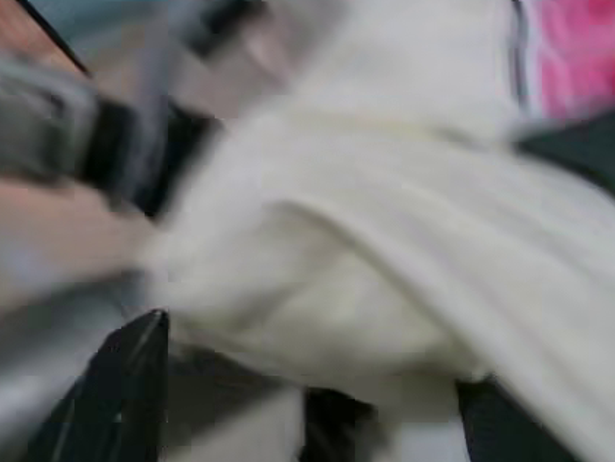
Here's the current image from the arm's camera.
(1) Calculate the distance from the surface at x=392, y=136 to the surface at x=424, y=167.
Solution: about 0.6 inches
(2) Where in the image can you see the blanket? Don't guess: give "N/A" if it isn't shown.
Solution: x=377, y=259
